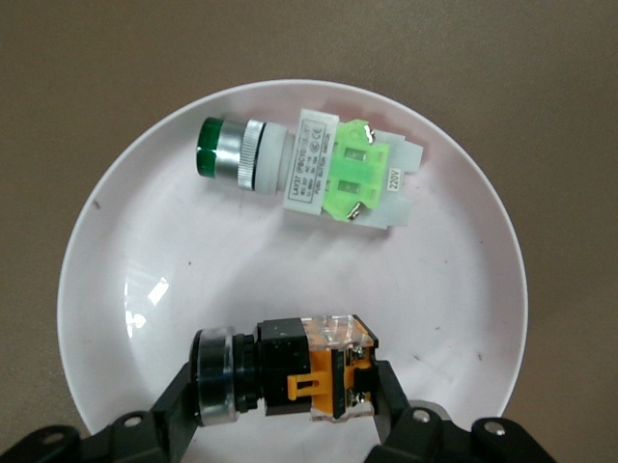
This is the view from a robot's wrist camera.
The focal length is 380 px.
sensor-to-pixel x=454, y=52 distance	16.4cm
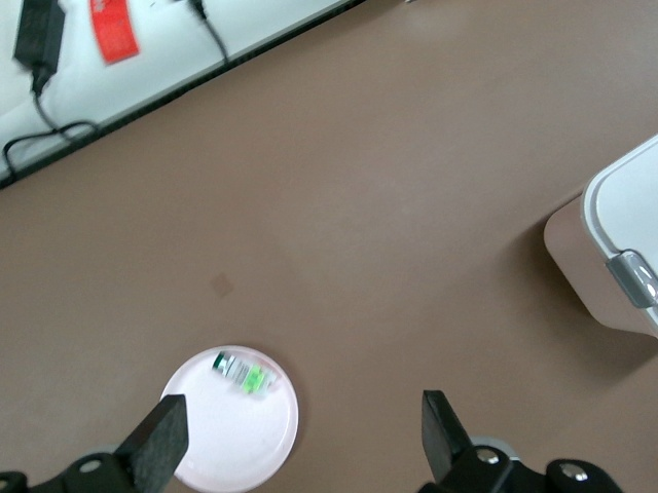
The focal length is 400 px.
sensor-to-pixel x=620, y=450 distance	56.6cm
